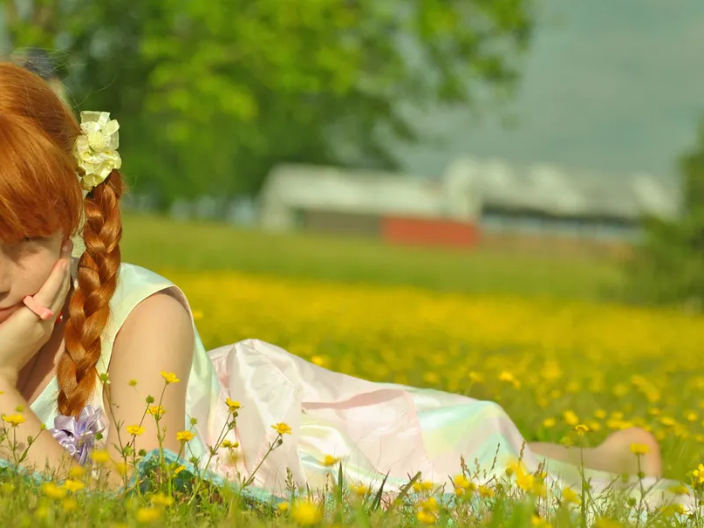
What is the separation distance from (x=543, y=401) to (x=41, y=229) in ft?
10.3

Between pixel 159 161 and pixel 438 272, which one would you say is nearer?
pixel 438 272

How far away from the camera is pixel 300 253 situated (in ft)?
79.7

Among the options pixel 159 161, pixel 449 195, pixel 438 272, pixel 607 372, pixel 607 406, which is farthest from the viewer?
pixel 449 195

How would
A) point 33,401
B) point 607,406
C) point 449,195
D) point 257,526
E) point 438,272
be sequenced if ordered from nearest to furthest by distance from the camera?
point 257,526
point 33,401
point 607,406
point 438,272
point 449,195

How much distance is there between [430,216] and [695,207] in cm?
3868

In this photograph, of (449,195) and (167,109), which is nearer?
(167,109)

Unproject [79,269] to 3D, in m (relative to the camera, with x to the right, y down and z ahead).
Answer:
(-0.79, 0.02, 3.10)

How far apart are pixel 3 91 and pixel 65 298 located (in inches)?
25.6

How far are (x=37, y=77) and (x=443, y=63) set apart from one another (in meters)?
20.4

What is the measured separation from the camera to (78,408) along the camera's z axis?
3078 millimetres

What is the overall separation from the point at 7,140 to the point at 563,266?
26.5 metres

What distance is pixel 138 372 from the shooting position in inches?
123

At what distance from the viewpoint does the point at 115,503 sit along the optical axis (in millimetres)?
2575

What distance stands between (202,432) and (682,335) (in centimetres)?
923

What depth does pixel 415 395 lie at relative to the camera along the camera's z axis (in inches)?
157

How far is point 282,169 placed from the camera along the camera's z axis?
56819 mm

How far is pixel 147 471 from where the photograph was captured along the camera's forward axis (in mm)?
2878

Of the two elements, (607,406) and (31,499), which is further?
(607,406)

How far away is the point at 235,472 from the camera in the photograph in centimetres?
296

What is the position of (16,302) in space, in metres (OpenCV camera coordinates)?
(-0.93, 0.11, 2.96)

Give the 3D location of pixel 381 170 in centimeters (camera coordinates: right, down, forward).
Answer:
(174, -547, 6272)

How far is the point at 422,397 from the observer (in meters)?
4.00
